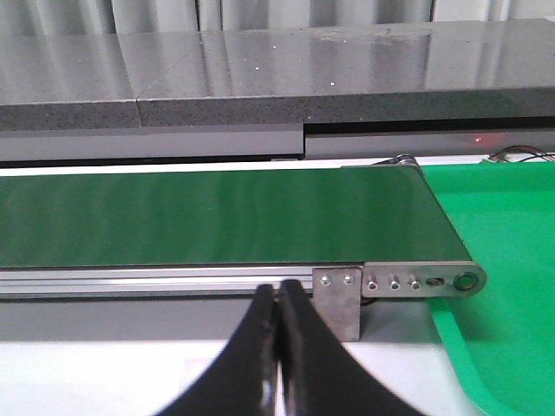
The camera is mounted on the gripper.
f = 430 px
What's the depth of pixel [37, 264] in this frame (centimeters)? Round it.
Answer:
30
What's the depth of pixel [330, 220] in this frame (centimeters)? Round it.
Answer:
34
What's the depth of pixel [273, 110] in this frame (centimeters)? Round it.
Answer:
56
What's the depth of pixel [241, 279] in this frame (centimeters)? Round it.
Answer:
30
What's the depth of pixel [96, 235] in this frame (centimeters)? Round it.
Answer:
33
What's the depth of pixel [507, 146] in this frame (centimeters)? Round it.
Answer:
59
